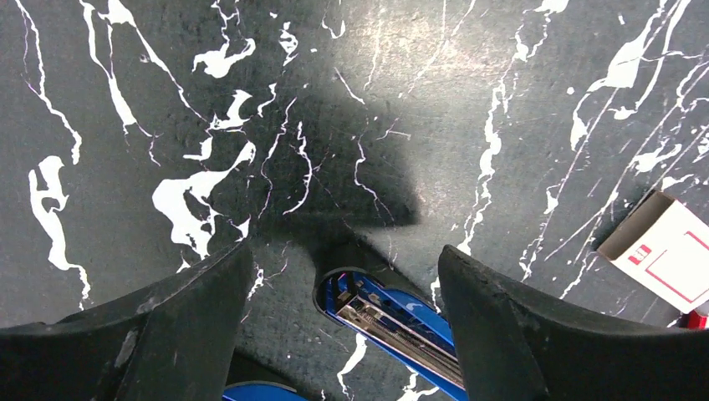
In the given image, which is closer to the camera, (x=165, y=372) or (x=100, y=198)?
(x=165, y=372)

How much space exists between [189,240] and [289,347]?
7.7 cm

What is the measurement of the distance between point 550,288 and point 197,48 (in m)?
0.20

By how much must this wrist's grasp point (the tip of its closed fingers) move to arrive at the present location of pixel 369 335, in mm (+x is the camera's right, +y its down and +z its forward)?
(11, 37, 0)

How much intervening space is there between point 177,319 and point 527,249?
15.9cm

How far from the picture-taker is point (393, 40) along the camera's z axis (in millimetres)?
131

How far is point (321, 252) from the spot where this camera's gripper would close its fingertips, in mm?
19

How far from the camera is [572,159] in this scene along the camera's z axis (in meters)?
0.16

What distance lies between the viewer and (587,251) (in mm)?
182

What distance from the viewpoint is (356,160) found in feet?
0.49

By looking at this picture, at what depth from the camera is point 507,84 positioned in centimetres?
14.3

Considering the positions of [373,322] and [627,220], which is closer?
[373,322]

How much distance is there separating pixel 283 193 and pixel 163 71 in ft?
0.21

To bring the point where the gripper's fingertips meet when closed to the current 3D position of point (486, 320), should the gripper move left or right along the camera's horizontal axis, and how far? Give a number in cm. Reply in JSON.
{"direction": "right", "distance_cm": 3.9}

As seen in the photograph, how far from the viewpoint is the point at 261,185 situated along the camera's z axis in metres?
0.15

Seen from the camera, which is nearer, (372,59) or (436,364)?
(372,59)

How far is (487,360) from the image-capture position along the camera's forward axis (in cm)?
9.5

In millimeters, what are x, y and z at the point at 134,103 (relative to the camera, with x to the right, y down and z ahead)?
(-78, -37, 131)

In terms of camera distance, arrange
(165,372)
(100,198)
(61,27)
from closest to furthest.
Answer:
(165,372) < (61,27) < (100,198)

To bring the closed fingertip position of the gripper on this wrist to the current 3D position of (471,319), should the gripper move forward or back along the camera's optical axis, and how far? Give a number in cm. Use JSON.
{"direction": "back", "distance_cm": 4.2}

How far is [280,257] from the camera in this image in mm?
165

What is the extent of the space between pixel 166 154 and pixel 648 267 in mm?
228

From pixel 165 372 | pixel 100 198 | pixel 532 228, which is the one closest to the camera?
pixel 165 372

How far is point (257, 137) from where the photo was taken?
14.1 cm

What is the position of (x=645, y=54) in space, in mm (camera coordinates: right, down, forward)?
(119, -60, 143)

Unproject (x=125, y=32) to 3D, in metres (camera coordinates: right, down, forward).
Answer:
(-0.076, -0.058, 0.122)

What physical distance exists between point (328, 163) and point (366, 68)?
39 mm
